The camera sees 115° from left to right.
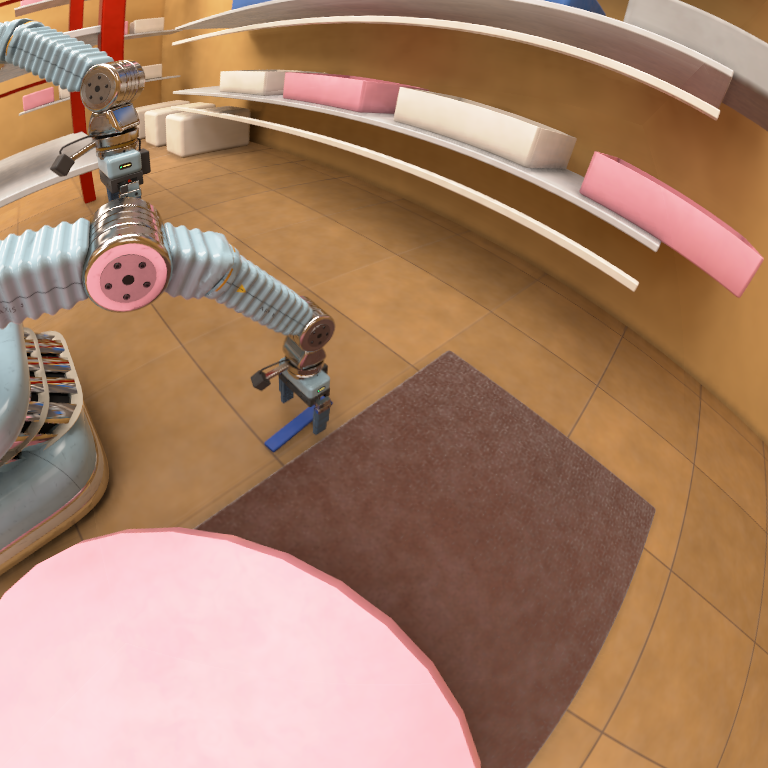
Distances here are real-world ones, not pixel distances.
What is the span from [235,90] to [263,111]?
78.0 centimetres

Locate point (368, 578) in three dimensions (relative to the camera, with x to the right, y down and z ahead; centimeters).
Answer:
(-2.5, 32.0, 57.3)

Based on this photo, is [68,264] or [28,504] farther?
[28,504]

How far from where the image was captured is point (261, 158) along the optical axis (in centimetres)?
209.8

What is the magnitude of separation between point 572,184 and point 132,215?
1119 mm

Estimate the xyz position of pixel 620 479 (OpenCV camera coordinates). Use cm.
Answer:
(58.1, 23.4, 79.5)

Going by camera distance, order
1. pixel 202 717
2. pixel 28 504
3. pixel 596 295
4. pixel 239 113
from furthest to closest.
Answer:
pixel 239 113 → pixel 596 295 → pixel 28 504 → pixel 202 717

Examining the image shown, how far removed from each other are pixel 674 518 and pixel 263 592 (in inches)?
38.38

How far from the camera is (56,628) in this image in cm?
26.7

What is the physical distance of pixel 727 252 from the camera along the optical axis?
0.624 m

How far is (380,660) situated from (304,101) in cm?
180.6

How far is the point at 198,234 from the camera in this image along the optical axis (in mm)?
375

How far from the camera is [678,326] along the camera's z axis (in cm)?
119.8

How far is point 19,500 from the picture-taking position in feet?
1.287

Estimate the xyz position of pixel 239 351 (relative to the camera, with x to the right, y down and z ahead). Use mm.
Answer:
(-358, -80, 898)

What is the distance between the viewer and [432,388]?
897mm

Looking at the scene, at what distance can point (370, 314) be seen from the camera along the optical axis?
3.555 ft

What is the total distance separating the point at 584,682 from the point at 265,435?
2.615 feet

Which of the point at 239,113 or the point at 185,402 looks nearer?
the point at 185,402

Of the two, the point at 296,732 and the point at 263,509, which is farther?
the point at 263,509

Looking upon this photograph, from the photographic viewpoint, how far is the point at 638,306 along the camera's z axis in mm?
1293

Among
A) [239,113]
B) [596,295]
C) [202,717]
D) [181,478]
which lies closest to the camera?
[202,717]

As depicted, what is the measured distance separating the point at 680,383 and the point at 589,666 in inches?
45.54
